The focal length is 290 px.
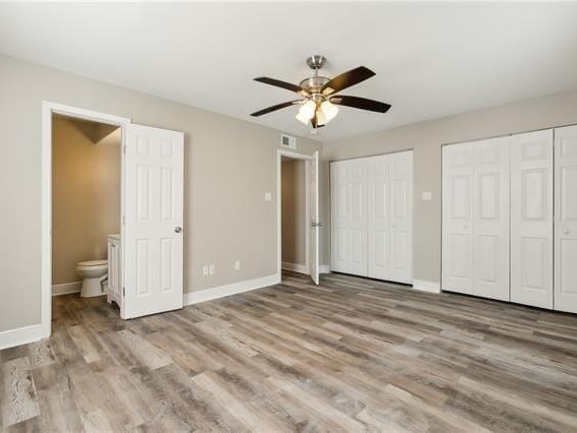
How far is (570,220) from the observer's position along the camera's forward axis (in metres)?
3.43

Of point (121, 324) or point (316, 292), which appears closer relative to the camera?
point (121, 324)

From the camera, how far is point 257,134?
14.7 feet

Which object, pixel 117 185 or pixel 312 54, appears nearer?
pixel 312 54

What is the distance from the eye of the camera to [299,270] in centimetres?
577

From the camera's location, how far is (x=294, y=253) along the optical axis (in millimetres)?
5906

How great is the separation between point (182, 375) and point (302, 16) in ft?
8.75

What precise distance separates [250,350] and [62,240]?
3476mm

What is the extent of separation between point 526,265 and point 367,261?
214cm

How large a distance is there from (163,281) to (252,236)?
1.49m

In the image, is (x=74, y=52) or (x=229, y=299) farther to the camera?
(x=229, y=299)

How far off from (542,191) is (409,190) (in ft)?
5.11

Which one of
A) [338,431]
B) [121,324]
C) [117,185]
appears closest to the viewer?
[338,431]

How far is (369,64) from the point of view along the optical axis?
8.87 feet

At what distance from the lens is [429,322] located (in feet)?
10.3

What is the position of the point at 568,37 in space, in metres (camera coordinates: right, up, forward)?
(2.17, 1.39, 2.34)

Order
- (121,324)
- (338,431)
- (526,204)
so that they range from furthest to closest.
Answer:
(526,204)
(121,324)
(338,431)

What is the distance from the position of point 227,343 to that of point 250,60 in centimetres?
254

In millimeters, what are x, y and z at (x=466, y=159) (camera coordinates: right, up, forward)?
(2469, 799, 4134)

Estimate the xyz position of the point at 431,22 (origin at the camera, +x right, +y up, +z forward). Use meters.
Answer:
(1.02, 1.40, 2.14)

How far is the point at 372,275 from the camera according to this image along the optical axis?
5.08 meters

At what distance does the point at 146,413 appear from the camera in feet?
5.40

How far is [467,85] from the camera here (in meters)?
3.21
